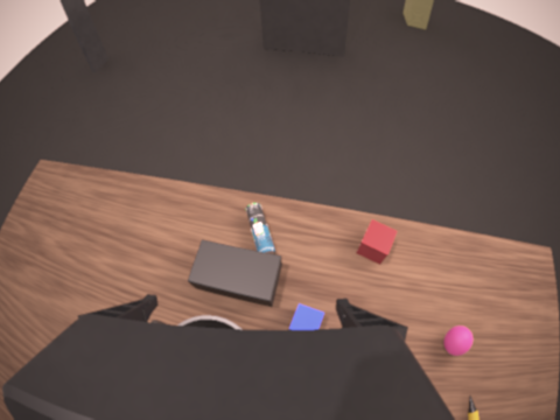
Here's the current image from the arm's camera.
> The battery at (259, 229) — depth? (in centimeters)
Estimated at 35.4 cm.
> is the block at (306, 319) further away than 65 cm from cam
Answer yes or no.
no
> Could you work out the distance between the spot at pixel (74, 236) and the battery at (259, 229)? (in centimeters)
Approximately 30.1 cm.
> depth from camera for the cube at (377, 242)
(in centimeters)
32.5 cm from the camera.
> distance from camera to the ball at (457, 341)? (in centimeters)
Somewhere near 25.9 cm.
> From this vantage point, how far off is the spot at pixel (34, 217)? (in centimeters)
40.0 cm or so.
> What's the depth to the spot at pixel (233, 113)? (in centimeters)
About 155.0 cm.
